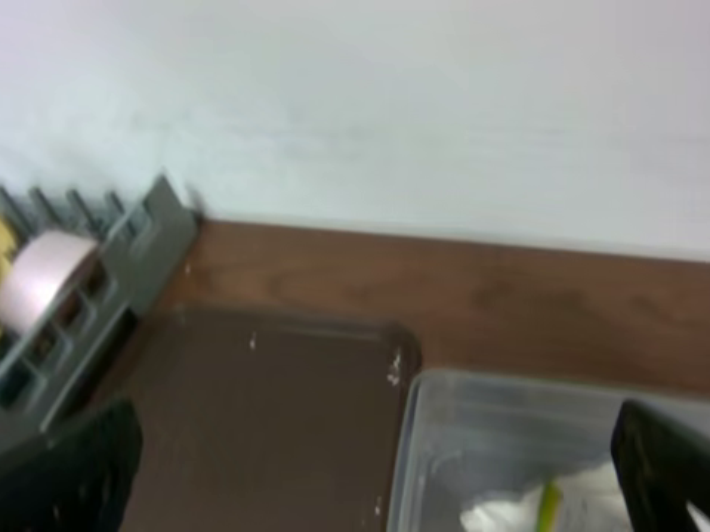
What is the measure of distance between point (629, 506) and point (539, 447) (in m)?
0.327

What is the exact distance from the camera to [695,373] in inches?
17.06

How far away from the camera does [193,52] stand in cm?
49.7

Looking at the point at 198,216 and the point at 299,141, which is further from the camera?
the point at 198,216

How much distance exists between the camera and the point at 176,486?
16.09 inches

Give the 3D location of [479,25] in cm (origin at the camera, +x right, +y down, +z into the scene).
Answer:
(11.0, -21.2, 41.6)

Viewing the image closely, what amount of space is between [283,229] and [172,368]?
22.7cm

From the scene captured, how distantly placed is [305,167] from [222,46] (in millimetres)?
154

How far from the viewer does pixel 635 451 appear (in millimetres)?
86

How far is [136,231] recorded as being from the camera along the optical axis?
534mm

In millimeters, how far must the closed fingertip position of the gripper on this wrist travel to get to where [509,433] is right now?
327

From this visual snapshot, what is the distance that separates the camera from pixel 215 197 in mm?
639

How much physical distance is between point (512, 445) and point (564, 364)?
0.110 metres

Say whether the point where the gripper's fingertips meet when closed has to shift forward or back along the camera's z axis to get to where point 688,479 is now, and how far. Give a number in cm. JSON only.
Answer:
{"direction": "back", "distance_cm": 2.4}

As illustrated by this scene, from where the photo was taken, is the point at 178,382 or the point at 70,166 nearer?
the point at 178,382

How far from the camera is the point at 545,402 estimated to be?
33.8 centimetres

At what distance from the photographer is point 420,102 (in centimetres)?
47.9

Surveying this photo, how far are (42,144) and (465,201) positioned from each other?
554mm

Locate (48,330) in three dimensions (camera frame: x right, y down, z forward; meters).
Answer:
(-0.272, 0.057, 0.431)

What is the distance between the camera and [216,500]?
39.7 centimetres

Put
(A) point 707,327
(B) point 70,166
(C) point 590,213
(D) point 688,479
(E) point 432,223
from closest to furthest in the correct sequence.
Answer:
(D) point 688,479, (A) point 707,327, (C) point 590,213, (E) point 432,223, (B) point 70,166

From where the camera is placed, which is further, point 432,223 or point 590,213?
point 432,223

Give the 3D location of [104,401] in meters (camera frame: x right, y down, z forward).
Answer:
(-0.244, 0.132, 0.474)

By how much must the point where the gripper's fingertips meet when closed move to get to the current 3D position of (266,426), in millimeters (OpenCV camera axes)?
(-82, 111, 344)

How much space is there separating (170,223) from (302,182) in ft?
0.549

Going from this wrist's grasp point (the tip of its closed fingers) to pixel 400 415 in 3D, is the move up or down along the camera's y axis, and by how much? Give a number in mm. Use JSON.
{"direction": "down", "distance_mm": 101}

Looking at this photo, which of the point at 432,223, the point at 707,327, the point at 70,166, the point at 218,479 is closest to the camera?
the point at 218,479
